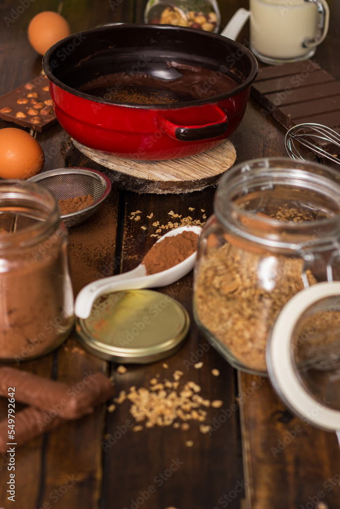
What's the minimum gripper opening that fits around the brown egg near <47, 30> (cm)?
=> 4.8 centimeters wide.
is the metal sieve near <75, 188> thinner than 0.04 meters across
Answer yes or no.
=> no
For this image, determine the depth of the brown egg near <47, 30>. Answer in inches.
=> That's 34.1 inches.
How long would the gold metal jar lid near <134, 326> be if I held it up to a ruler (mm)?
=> 79 millimeters, roughly.
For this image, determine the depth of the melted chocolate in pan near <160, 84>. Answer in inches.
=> 29.2 inches or so.
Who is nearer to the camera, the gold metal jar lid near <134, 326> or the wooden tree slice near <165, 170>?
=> the gold metal jar lid
